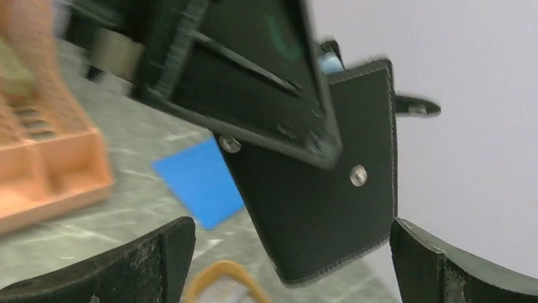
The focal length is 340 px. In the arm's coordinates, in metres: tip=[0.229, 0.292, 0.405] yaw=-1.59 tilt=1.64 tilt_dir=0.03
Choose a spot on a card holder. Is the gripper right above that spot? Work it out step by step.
Card holder: pixel (327, 217)
Spot straight below the gripper: (287, 230)
Offset right in the image ≈ 0.015 m
Offset up in the image ≈ 0.007 m
Image right, in the arm's axes = (cos(yaw), sin(yaw)) = (cos(-1.59), sin(-1.59)) = (-0.019, -1.000)
Image up, in the arm's axes = (-sin(yaw), cos(yaw)) = (1.000, -0.019)
Move = offset right * image right + offset up * image up = 0.015 * (-0.019, -1.000) + 0.007 * (1.000, -0.019) = (0.007, -0.015) m
New position = tip + move = (0.229, 0.292) + (0.007, -0.015) = (0.236, 0.277) m
Distance to move = sqrt(0.007^2 + (-0.015)^2) = 0.017 m
Lined up (within 0.02 m)? 0.017 < 0.02, so yes
